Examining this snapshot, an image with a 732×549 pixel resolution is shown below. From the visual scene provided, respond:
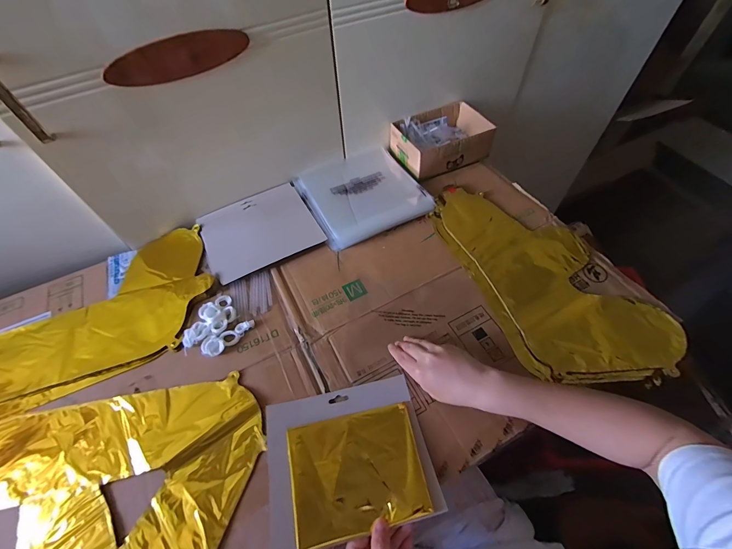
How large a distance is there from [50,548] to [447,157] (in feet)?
2.66

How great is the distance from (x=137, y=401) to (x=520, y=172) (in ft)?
4.45

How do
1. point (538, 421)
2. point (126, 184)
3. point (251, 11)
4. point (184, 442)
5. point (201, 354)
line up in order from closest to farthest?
point (538, 421), point (184, 442), point (201, 354), point (126, 184), point (251, 11)

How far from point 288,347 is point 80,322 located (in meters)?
0.35

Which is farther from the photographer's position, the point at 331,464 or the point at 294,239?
the point at 294,239

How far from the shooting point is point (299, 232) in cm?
62.6

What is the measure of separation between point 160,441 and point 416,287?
1.376ft

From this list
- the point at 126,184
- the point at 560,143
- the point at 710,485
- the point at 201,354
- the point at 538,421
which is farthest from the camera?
the point at 560,143

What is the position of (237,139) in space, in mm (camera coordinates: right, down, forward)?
(-250, -262, 648)

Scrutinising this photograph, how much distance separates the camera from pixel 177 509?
0.39 m

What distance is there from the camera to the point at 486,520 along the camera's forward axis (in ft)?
1.64

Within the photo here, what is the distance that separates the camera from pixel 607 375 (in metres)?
0.47

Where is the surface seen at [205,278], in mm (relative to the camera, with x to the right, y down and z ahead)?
(-273, 7, 566)

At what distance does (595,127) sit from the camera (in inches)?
46.08

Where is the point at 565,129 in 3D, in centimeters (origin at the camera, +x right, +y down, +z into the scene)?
(71.3, -51.7, 118.8)

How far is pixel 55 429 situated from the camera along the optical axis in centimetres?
44.6

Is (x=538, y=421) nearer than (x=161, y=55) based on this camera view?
Yes

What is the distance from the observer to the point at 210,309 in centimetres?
52.8

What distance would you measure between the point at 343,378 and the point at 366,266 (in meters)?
0.20

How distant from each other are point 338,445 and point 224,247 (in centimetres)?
39.8

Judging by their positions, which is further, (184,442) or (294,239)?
(294,239)

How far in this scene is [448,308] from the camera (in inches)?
21.12

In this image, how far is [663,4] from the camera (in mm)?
873
